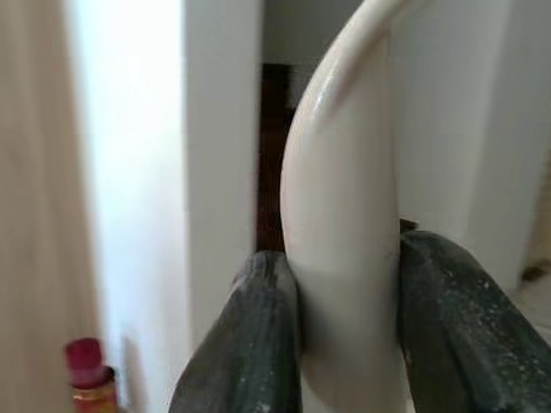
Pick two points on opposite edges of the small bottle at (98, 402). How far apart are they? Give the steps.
Physical span ~ 8.7 cm
Edge pixels: (75, 407), (116, 400)
Span in the image = sqrt((116 - 75)**2 + (407 - 400)**2) = 42 px
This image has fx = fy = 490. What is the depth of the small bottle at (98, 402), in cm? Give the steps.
Depth = focal length * physical span / span in the image = 490 * 8.7 / 42 = 101.5 cm
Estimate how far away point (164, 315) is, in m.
0.962
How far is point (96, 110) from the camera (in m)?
0.995
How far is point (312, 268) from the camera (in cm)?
8.3
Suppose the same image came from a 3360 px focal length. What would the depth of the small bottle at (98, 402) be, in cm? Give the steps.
Depth = focal length * physical span / span in the image = 3360 * 8.7 / 42 = 696.0 cm
